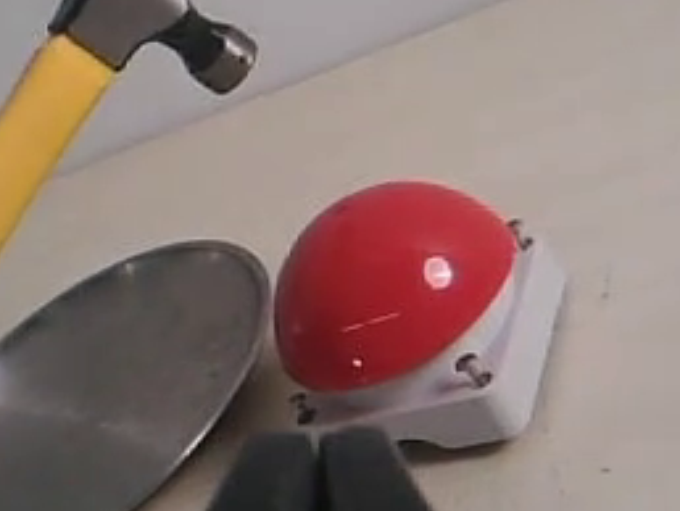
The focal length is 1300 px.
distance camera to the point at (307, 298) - 45 centimetres
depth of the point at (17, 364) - 64 centimetres
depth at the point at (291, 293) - 46 centimetres
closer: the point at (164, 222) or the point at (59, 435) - the point at (59, 435)
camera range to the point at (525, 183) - 55 centimetres
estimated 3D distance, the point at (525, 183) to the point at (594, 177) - 3 centimetres
